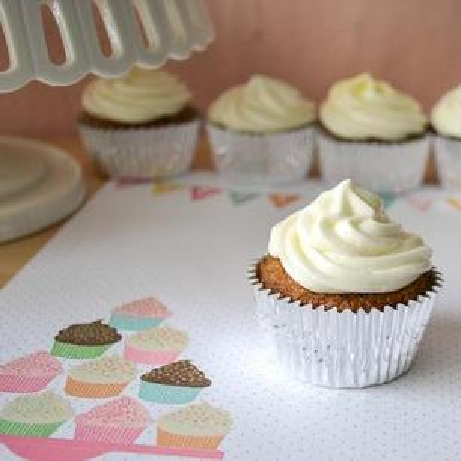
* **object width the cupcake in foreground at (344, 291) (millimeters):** 71
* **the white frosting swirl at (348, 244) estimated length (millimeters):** 56
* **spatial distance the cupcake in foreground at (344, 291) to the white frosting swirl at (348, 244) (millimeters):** 17
